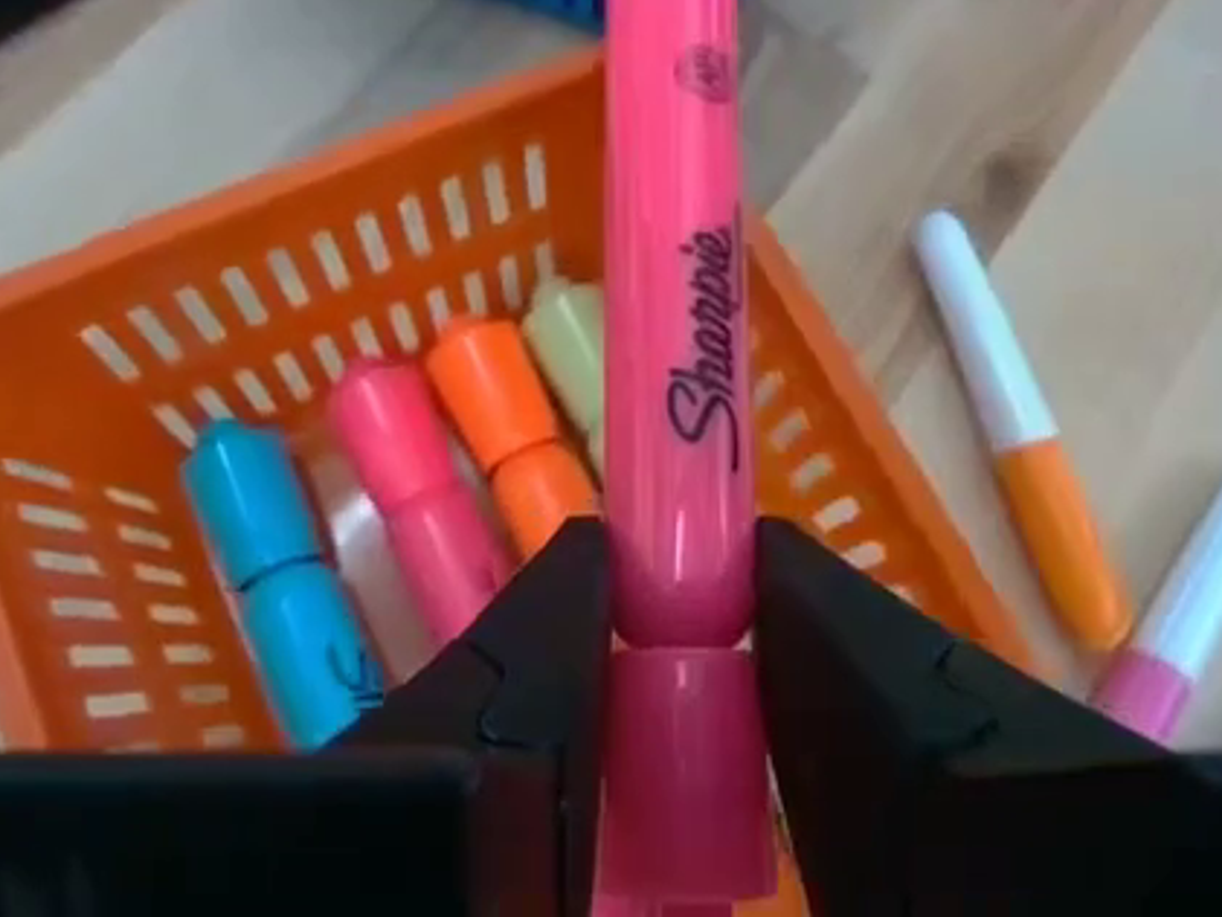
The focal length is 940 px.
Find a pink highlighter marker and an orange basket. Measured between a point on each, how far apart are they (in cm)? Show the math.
Pink highlighter marker: pixel (674, 251), depth: about 10.4 cm
Orange basket: pixel (42, 381), depth: about 13.6 cm
Gap in the image plane: about 9.0 cm
Depth gap = 13.6 - 10.4 = 3.2 cm
Straight-line distance = sqrt(gap in the image plane^2 + depth gap^2) = sqrt(9.0^2 + 3.2^2) = 9.6 cm
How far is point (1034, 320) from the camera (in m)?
0.196
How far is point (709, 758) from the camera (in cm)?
8.8
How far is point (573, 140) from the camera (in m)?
0.149
